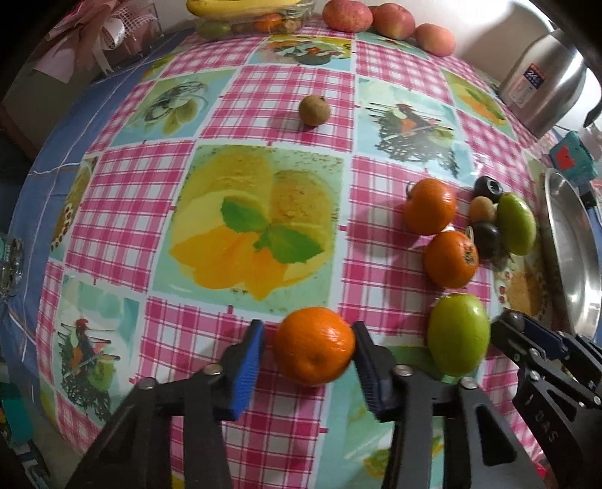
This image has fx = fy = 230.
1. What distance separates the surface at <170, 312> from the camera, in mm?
approx. 125mm
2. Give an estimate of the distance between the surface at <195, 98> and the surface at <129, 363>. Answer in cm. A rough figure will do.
approx. 24cm
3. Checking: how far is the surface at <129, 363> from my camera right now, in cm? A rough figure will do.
approx. 11cm
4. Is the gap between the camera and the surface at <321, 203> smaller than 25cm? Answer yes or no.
yes
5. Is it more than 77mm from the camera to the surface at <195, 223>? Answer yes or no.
yes
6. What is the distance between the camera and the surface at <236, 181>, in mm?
approx. 146mm
